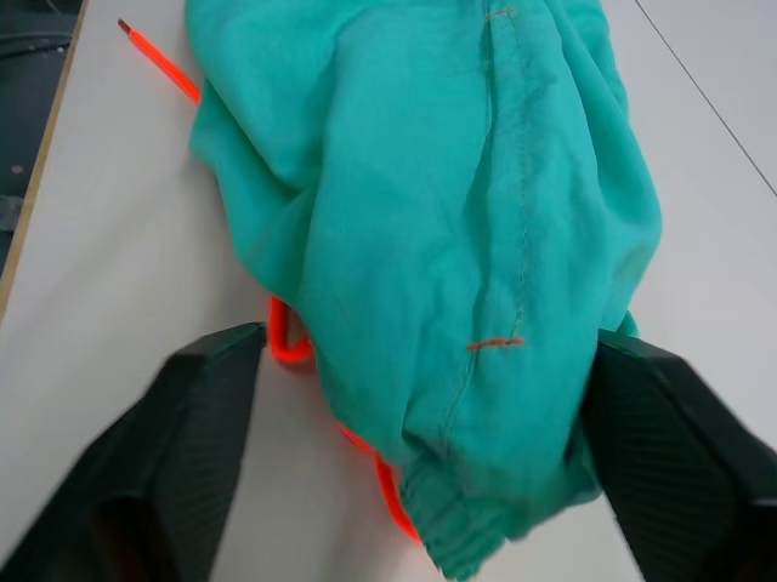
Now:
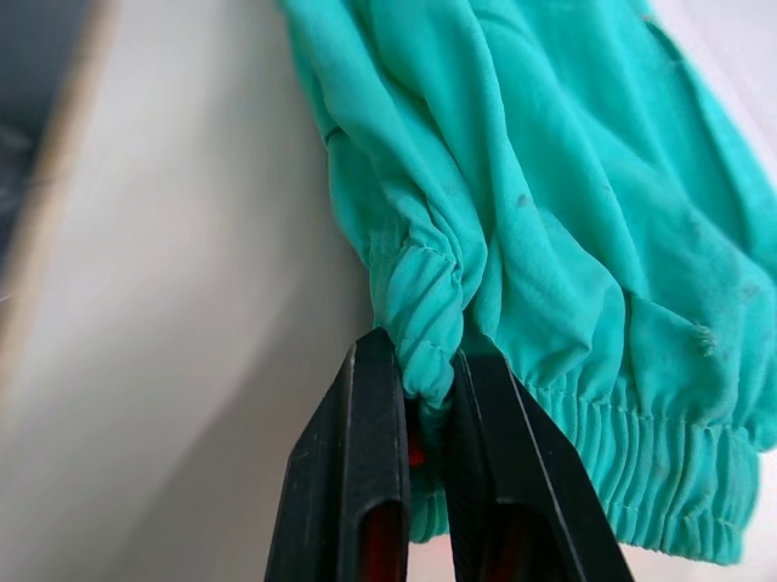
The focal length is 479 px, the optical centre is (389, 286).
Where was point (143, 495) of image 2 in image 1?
out of view
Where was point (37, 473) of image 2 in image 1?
out of view
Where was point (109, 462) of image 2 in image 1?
out of view
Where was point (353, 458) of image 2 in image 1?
on the gripper
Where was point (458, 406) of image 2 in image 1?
on the gripper
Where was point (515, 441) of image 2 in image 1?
on the gripper
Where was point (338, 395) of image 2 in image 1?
on the gripper
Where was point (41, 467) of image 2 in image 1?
out of view
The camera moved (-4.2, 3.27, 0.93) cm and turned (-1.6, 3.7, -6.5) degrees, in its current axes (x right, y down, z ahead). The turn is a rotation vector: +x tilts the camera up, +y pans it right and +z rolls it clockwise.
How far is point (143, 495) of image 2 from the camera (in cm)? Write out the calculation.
In image 1: out of view, so can't triangulate
Estimated depth: about 9.8 cm
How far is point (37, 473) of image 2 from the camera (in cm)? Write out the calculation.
In image 1: out of view, so can't triangulate
Estimated depth: about 9.5 cm
